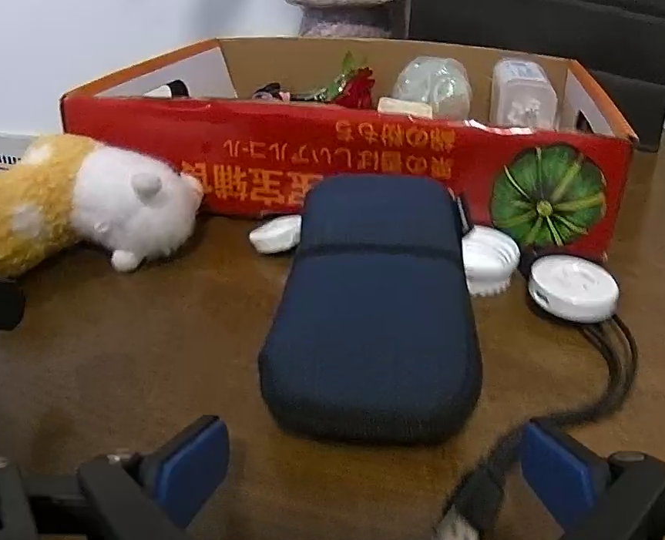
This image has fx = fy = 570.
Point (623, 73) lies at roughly 42.7 cm from the camera.
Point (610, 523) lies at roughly 6.6 cm from the camera.
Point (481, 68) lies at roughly 43.7 cm from the camera.
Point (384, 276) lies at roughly 19.7 cm from the camera.
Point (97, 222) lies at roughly 26.5 cm from the camera.
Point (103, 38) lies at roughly 80.5 cm from the camera.
